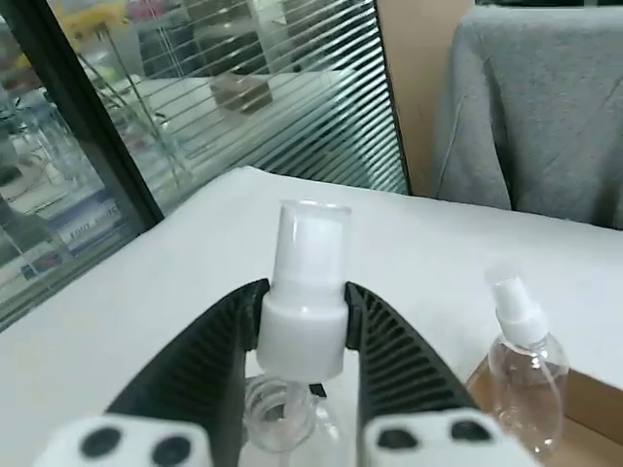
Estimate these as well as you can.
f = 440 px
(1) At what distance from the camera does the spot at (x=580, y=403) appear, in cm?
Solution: About 28.9 cm.
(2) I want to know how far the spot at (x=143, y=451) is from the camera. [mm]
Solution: About 67 mm.
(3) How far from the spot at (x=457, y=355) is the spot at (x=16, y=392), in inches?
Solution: About 17.7 in.
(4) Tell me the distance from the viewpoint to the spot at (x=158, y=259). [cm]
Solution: About 59.7 cm.
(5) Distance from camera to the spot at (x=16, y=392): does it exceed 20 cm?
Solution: Yes.
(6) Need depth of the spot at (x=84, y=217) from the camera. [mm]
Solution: About 714 mm.
